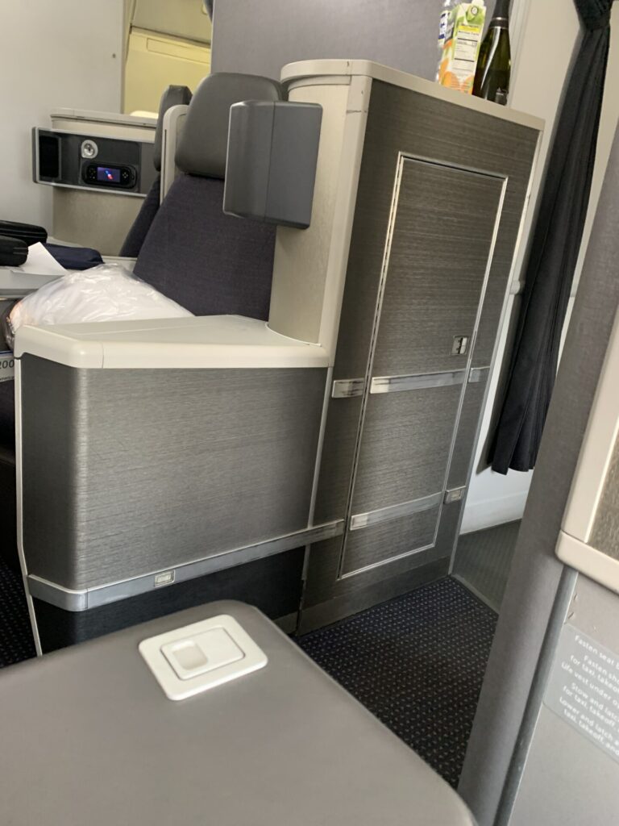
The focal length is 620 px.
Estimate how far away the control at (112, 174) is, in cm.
210.7
